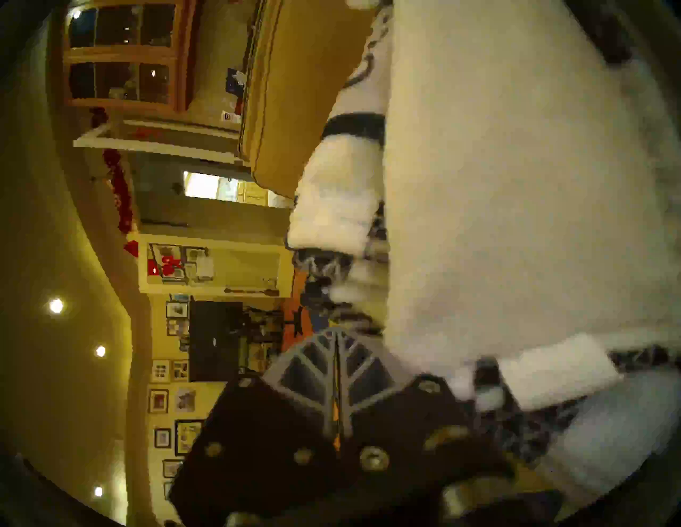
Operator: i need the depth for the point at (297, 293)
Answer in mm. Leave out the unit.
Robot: 3571
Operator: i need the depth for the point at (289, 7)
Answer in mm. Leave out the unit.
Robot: 452
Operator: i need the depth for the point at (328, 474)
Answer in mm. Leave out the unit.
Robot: 48
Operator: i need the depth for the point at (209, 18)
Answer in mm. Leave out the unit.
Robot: 1443
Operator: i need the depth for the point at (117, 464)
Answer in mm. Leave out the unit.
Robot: 2694
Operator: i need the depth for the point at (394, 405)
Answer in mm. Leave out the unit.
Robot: 68
